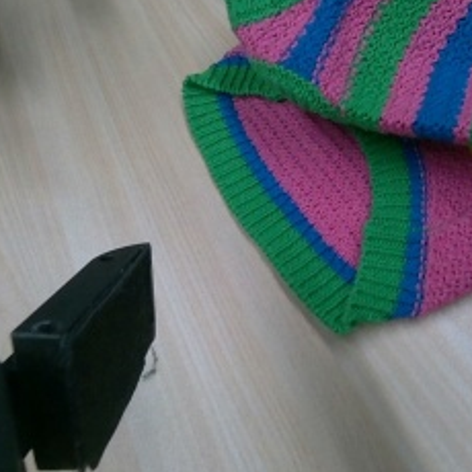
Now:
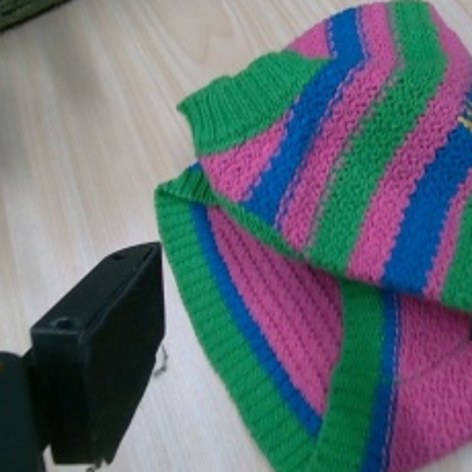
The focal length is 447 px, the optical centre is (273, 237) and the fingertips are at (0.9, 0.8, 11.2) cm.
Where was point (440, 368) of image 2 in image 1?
[466, 216]
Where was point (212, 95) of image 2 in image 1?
out of view
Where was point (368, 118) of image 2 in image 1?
out of view
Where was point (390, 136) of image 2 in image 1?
[416, 6]
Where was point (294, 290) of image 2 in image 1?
[322, 162]
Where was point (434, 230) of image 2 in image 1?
[458, 88]
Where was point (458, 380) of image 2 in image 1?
out of view
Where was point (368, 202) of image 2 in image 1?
[396, 67]
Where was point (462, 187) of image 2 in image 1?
out of view
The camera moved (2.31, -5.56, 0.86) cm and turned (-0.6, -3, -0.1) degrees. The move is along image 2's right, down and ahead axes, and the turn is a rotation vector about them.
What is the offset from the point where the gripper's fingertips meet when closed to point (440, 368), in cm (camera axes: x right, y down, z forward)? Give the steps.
In image 1: (466, 216)
Lens distortion: small
With the camera's turn undone = (466, 216) rotated by (0.6, 3, 0.1) degrees = (495, 211)
Disparity in y = 211 - 368 = -157 px
Pixels from centre = 211 - 237 = -26 px
Depth = (focal length * move down - pixels from centre * move ahead) / disparity = (447 * (-5.56) - (-26) * 0.86) / (-157) = (-2485.32 - (-22.36)) / (-157) = -2462.96 / (-157) = 15.7 cm
Right of the camera = (x - centre x) * depth / focal length = (440 - 273) * 15.7 / 447 = 5.9 cm
Down from the camera = (y - centre y) * depth / focal length = (368 - 237) * 15.7 / 447 = 4.6 cm
From the fingertips = (right, down, depth) - fingertips = (5.9, 4.6, 15.7) - (0.9, 0.8, 11.2) = (5.0, 3.8, 4.5) cm
Is that point where the fingertips would close? no
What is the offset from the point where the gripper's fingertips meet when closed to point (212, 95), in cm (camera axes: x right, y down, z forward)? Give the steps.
In image 1: out of view, so can't triangulate
Depth ≈ 17.8 cm
Right of the camera = (x - centre x) * depth / focal length = (212 - 273) * 17.8 / 447 = -2.4 cm
Down from the camera = (y - centre y) * depth / focal length = (95 - 237) * 17.8 / 447 = -5.7 cm
From the fingertips = (right, down, depth) - fingertips = (-2.4, -5.7, 17.8) - (0.9, 0.8, 11.2) = (-3.3, -6.5, 6.6) cm
Is that point where the fingertips would close? no
